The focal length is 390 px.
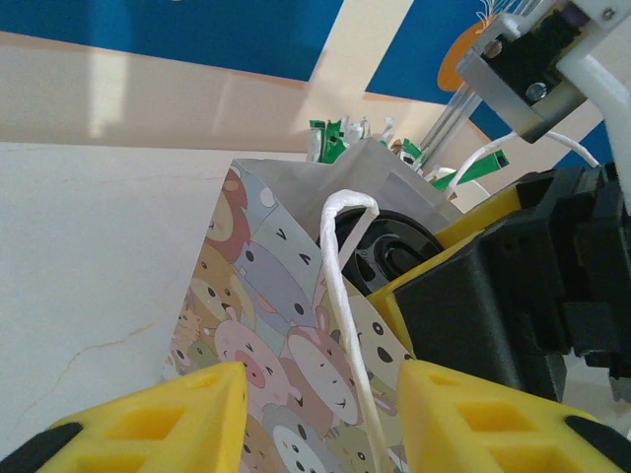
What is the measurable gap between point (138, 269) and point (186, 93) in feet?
0.869

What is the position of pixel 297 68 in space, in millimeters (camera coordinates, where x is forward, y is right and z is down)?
(594, -29, -257)

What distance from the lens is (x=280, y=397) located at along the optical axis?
0.223 metres

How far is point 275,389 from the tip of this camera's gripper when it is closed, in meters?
0.143

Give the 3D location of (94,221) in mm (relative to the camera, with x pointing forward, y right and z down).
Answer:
(437, -252, -17)

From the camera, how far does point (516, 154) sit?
30.47 inches

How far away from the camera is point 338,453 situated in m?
0.205

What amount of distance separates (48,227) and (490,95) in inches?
17.52

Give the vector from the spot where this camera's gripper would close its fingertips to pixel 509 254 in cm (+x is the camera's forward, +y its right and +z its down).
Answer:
(2.3, 5.7, -2.9)

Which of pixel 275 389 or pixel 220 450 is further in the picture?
pixel 275 389

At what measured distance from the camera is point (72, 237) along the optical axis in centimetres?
41.3

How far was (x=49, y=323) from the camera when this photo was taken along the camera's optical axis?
0.349 m

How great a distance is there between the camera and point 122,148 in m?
0.532

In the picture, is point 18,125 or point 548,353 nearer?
point 548,353

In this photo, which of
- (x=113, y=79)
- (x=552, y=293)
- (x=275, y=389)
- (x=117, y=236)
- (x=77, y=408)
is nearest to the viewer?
(x=552, y=293)

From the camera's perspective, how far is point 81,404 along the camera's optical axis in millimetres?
318

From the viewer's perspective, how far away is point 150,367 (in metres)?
0.360

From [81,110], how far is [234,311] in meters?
0.422

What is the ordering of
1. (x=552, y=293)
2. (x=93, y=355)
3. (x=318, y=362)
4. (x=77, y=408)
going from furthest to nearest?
(x=93, y=355), (x=77, y=408), (x=318, y=362), (x=552, y=293)

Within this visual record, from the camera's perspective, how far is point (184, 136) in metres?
0.594

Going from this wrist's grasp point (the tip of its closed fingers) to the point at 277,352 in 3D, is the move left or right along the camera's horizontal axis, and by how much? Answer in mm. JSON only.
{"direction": "left", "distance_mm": 22}

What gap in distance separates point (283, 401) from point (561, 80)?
20.1cm

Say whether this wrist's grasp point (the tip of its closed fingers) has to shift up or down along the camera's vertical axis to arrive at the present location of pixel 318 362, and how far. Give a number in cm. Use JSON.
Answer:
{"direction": "down", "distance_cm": 2.6}

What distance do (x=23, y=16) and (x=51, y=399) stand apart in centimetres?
37.5

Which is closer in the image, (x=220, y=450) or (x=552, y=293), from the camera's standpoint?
(x=220, y=450)

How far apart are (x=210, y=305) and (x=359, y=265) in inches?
4.09

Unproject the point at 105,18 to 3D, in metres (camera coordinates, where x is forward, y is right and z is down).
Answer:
(0.425, -0.234, -0.241)
